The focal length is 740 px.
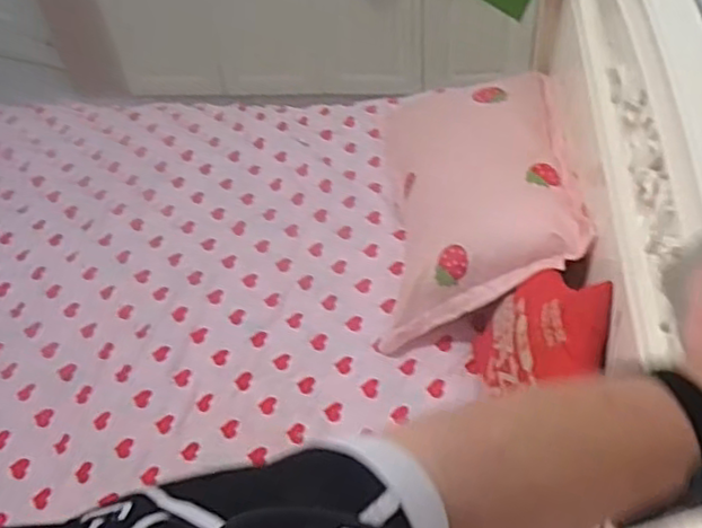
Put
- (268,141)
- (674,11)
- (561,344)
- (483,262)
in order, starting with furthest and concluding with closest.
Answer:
(268,141) → (483,262) → (561,344) → (674,11)

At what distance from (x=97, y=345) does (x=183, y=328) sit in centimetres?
16.4

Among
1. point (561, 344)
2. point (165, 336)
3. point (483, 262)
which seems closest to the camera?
point (561, 344)

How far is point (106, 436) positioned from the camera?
4.339 feet

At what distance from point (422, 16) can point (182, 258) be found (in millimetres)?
1195

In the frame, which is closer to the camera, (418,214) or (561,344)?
(561,344)

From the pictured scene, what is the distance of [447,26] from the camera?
229.9 centimetres

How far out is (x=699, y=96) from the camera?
69.7 centimetres

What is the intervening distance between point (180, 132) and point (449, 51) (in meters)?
0.96

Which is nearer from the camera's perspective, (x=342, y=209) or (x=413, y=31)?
(x=342, y=209)

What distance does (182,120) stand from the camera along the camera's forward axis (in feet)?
6.22

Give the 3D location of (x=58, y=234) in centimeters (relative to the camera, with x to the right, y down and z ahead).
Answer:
(-62.7, -6.4, 159.6)

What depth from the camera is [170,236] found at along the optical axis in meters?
1.62

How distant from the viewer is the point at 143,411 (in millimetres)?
1347

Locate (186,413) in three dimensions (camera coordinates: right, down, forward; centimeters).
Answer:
(-29.5, 26.9, 133.0)

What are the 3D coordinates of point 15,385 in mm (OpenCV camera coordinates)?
(-624, 226, 1377)

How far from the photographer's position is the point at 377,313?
144.8cm

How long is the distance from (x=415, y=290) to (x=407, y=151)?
47.2 cm

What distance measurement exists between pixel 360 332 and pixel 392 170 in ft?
1.47

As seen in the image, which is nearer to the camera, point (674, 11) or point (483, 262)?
point (674, 11)

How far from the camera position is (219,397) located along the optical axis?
4.434ft

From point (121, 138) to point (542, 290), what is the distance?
3.854 feet

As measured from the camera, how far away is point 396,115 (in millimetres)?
1830
